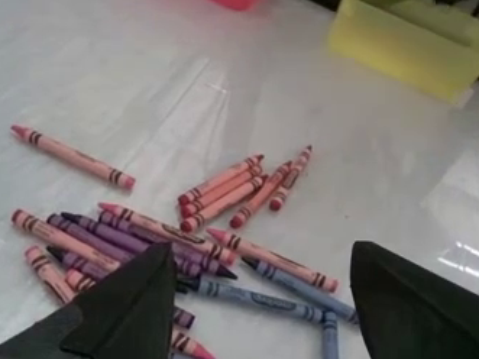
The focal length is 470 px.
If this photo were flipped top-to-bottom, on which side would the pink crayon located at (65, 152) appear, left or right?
Left

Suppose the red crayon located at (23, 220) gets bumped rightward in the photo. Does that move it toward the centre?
Yes

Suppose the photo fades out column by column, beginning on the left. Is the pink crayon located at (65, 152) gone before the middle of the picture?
Yes

